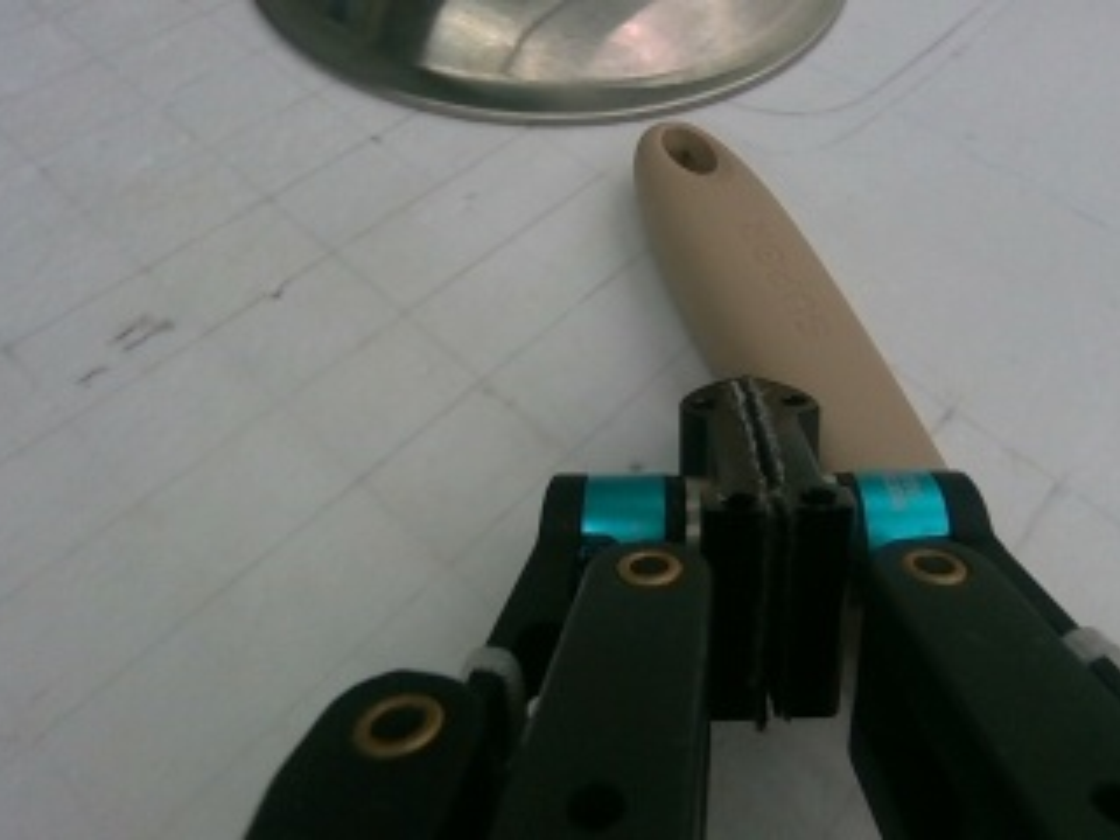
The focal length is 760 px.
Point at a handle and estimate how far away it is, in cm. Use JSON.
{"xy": [775, 327], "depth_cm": 9.8}
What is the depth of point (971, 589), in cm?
6.2
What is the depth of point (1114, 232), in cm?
14.7
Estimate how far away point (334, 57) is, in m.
0.157
